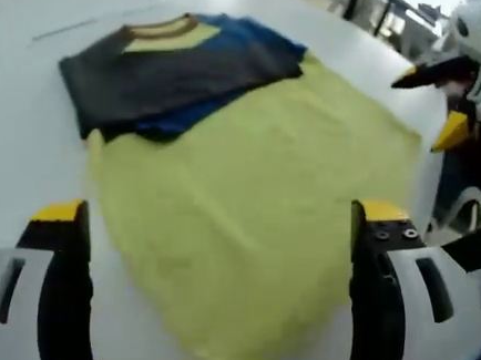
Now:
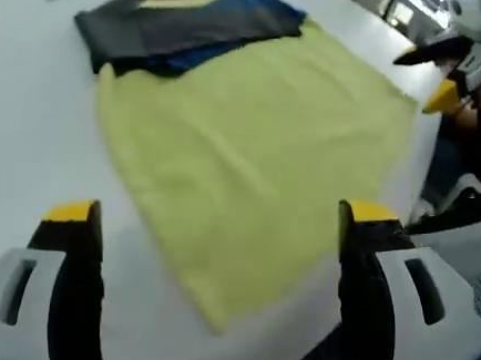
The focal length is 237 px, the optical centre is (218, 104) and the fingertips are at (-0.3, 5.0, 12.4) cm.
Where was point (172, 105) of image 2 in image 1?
[167, 176]
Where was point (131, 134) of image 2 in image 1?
[126, 213]
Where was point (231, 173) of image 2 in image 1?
[232, 248]
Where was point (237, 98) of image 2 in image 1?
[237, 163]
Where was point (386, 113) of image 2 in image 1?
[389, 155]
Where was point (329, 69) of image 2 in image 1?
[331, 110]
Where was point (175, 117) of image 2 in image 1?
[172, 192]
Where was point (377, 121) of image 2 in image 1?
[380, 167]
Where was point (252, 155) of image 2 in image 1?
[252, 225]
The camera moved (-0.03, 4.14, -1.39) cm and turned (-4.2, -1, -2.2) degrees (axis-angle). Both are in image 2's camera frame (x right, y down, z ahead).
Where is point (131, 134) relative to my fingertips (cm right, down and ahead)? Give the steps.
Same point in image 1: (126, 213)
Lens distortion: too large to triangulate
Depth ≈ 17.0 cm
Right of the camera ≈ -6.6 cm
Down from the camera ≈ 2.3 cm
Offset = (right, down, depth) - fingertips = (-6.6, 2.3, 17.0) - (-0.3, 5.0, 12.4) = (-6.3, -2.7, 4.6) cm
Would closing now pinch that exact spot? no
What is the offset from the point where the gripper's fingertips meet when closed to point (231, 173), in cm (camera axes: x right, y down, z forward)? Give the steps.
Same point in image 1: (232, 248)
Lens distortion: too large to triangulate
Depth ≈ 16.3 cm
Right of the camera ≈ 0.9 cm
Down from the camera ≈ 4.9 cm
Offset = (right, down, depth) - fingertips = (0.9, 4.9, 16.3) - (-0.3, 5.0, 12.4) = (1.2, -0.1, 3.9) cm
Would closing now pinch that exact spot? no
